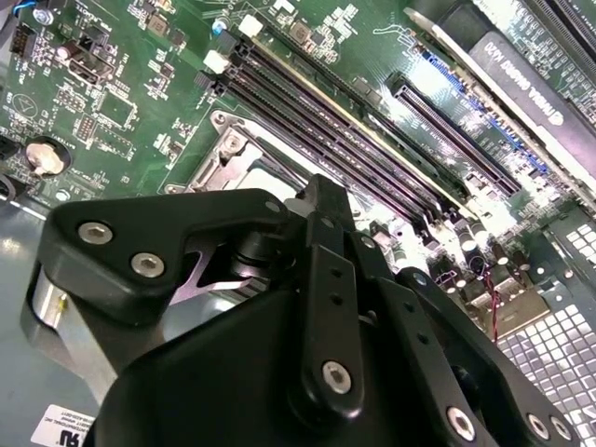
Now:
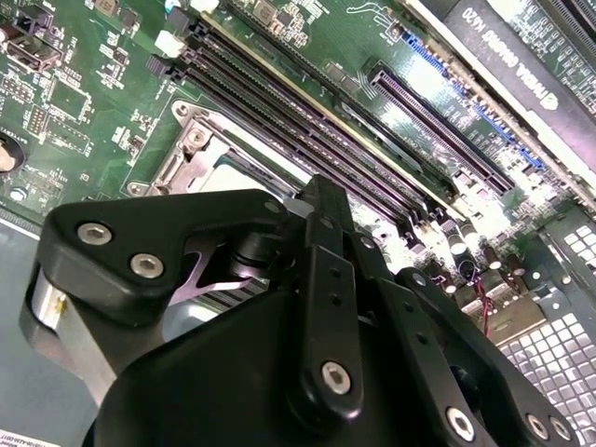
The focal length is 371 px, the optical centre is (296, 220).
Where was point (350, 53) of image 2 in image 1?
[375, 69]
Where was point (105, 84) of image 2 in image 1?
[151, 95]
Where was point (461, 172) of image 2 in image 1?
[472, 176]
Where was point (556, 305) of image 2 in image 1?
[559, 298]
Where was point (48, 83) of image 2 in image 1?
[99, 94]
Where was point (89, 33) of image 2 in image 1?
[140, 50]
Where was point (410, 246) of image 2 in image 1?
[425, 243]
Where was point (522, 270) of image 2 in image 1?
[528, 265]
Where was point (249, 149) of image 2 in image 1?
[279, 154]
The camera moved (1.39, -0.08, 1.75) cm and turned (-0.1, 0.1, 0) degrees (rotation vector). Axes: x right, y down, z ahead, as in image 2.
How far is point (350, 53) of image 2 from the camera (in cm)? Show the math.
Same point in image 1: (375, 69)
Lens distortion: small
With the camera's turn undone = (375, 69) rotated by (0.1, -0.1, 0) degrees = (374, 68)
Disparity in x = 374 − 350 = 24 px
Pixels from centre = 374 − 296 = 78 px
Depth = (focal length × move right − pixels from centre × move ahead) / disparity = (371 × 1.39 − 78 × 1.75) / 24 = (515.69 − 136.5) / 24 = 379.19 / 24 = 15.8 cm
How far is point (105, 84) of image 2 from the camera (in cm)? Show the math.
Same point in image 1: (151, 95)
Lens distortion: small
With the camera's turn undone = (151, 95) rotated by (0.1, -0.1, 0) degrees = (150, 94)
Disparity in x = 150 − 105 = 45 px
Pixels from centre = 150 − 296 = -146 px
Depth = (focal length × move right − pixels from centre × move ahead) / disparity = (371 × 1.39 − (-146) × 1.75) / 45 = (515.69 − (-255.5)) / 45 = 771.19 / 45 = 17.1 cm
